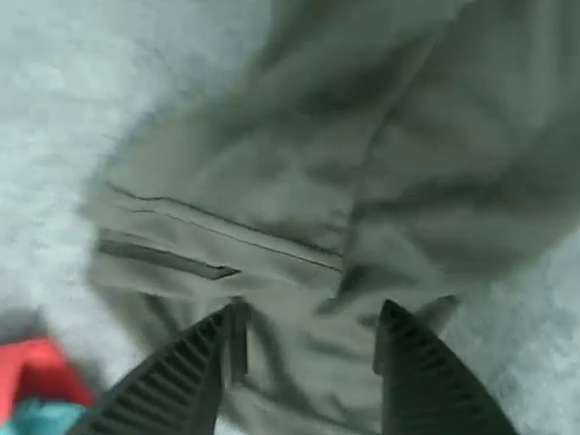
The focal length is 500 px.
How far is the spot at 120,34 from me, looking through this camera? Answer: 20.0 centimetres
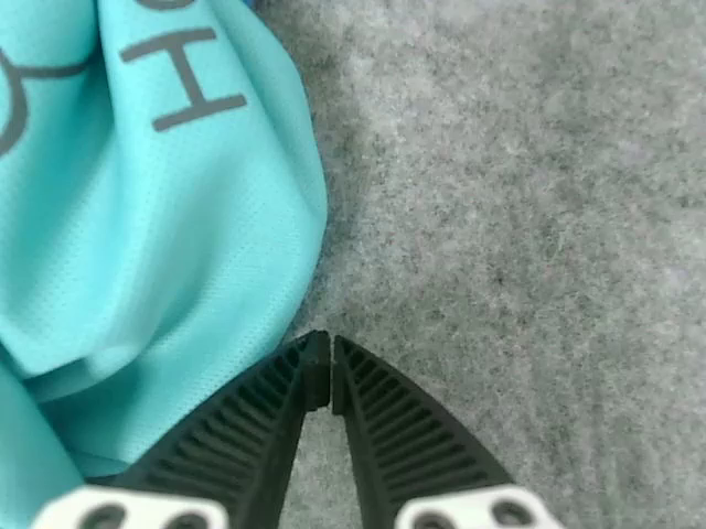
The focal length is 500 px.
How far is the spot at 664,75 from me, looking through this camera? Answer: 14.4 centimetres
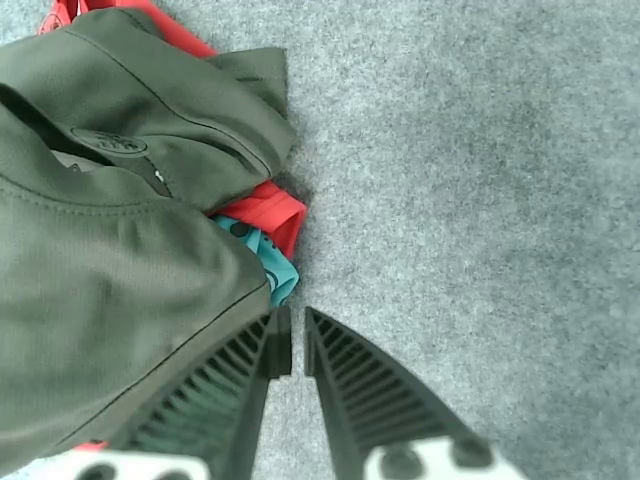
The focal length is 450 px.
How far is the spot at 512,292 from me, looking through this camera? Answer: 25.9 centimetres
